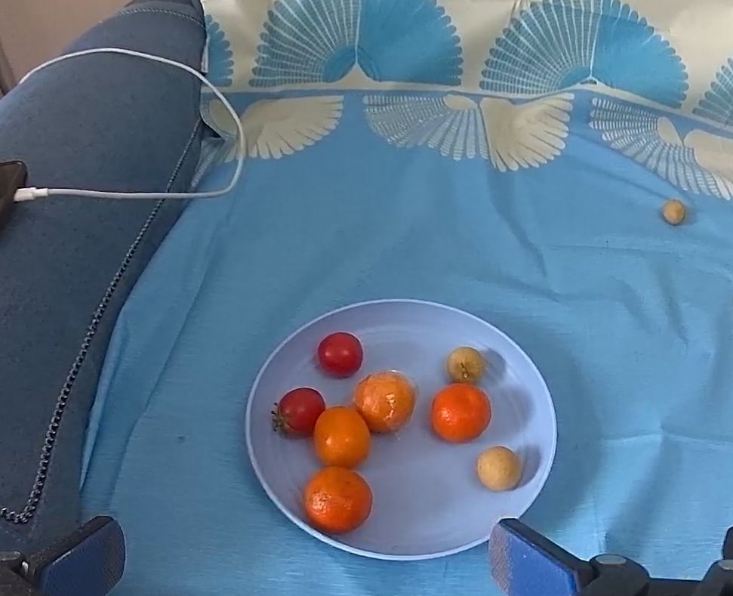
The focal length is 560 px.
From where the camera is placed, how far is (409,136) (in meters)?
0.626

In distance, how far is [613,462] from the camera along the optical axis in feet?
1.098

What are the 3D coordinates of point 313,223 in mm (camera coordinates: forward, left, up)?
(521, 48, 70)

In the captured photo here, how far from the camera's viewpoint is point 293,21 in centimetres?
63.4

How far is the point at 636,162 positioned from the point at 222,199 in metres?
0.464

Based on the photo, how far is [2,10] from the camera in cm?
77.8

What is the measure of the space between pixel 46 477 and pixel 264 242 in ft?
0.931

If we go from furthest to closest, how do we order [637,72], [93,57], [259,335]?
[637,72]
[93,57]
[259,335]

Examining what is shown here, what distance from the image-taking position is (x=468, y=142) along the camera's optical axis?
60.2cm

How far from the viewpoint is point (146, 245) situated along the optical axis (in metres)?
0.478

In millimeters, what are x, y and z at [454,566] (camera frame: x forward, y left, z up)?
(291, -53, -150)

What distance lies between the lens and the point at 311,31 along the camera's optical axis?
64.3 cm

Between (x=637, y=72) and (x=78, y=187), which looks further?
(x=637, y=72)

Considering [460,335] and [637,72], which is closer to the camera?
[460,335]

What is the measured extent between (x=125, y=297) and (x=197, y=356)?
0.091 meters

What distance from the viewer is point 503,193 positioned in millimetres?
550

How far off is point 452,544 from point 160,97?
490 mm

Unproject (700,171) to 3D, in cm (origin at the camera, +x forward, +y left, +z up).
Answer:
(59.1, -40.9, 17.0)

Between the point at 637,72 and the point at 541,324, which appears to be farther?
the point at 637,72

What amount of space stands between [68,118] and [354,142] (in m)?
0.319

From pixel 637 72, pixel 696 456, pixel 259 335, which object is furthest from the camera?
pixel 637 72

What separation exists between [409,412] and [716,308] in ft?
1.028

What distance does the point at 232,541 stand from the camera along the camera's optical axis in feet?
1.001
